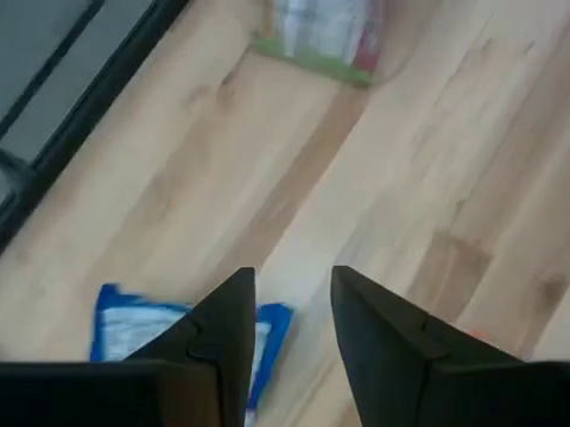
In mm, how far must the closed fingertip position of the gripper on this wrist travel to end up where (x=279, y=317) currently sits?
154

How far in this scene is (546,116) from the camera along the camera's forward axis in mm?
283

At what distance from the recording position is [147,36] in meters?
0.377

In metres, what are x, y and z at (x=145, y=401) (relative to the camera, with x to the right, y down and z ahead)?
(-0.013, 0.017, 0.034)

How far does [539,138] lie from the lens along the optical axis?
0.918 ft

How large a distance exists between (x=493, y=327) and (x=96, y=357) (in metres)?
0.265

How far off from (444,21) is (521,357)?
26.2 centimetres

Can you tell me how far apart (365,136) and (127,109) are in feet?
0.757

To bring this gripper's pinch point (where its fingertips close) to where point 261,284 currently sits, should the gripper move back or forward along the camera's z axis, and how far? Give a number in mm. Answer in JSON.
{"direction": "forward", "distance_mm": 179}

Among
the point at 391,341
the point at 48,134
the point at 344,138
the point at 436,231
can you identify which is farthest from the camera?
the point at 48,134

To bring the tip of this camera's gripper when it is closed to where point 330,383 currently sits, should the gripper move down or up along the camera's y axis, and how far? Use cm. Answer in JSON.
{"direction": "down", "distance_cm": 9.4}

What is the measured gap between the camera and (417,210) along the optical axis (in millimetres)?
282

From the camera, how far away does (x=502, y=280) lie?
10.09 inches

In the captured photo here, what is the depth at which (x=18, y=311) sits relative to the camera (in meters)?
0.327

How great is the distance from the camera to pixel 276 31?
0.328 m

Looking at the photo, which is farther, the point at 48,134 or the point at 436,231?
the point at 48,134

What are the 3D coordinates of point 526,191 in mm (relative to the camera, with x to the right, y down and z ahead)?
(165, -15, 270)

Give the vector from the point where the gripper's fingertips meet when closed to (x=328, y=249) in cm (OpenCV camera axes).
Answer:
(2.8, 0.7, 17.7)

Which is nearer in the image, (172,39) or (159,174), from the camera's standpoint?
(159,174)

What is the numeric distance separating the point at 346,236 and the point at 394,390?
21.9cm

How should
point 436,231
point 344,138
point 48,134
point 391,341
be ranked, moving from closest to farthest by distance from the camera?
point 391,341 → point 436,231 → point 344,138 → point 48,134

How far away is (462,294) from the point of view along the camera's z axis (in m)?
0.259

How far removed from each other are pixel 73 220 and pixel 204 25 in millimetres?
230

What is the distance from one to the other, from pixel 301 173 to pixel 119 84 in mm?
212

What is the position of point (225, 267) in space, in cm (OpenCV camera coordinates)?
(-4.7, 4.2, 29.9)

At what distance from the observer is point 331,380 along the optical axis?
25.8 centimetres
